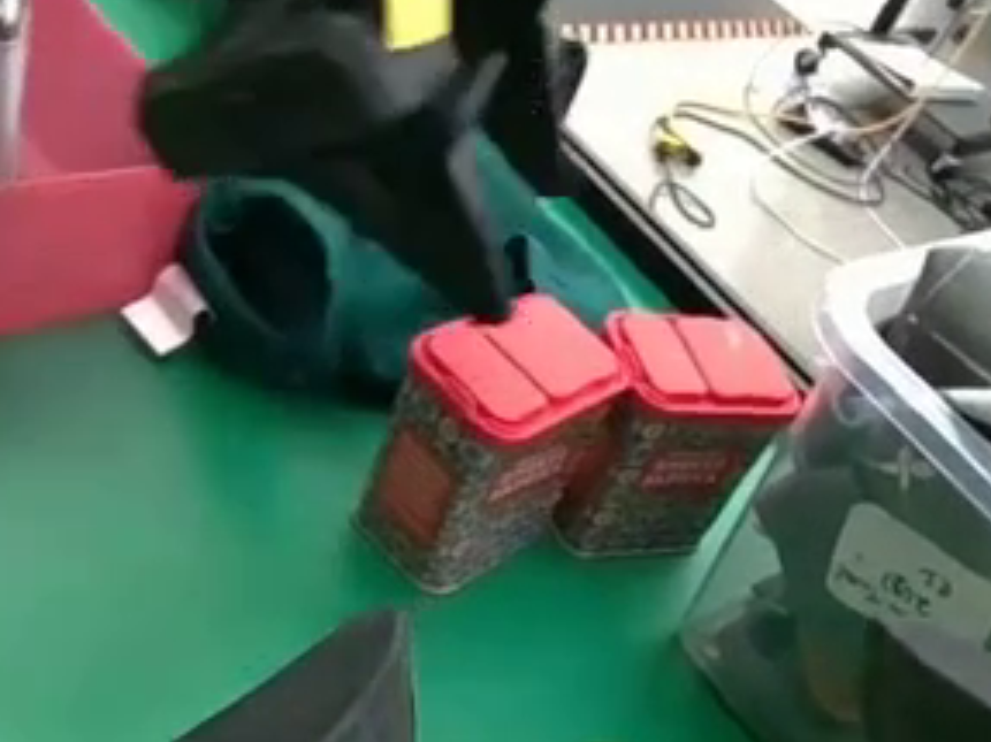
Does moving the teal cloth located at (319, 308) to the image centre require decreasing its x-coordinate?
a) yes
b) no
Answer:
b
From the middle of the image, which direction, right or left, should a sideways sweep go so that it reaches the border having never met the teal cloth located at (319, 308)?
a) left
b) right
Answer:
b
